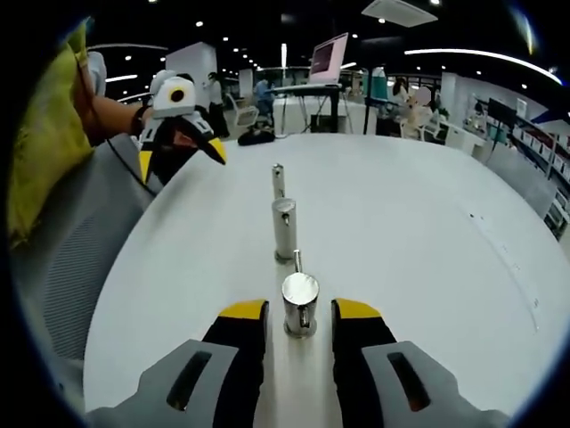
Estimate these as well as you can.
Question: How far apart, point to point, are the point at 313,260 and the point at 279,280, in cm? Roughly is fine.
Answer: approximately 4 cm

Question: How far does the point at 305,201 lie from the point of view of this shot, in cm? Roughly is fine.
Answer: approximately 27 cm

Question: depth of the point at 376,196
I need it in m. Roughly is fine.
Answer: approximately 0.28 m

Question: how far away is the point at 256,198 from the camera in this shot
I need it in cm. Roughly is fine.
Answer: approximately 28 cm

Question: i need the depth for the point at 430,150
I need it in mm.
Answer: approximately 532 mm

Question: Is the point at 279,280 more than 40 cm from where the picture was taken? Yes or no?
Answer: no

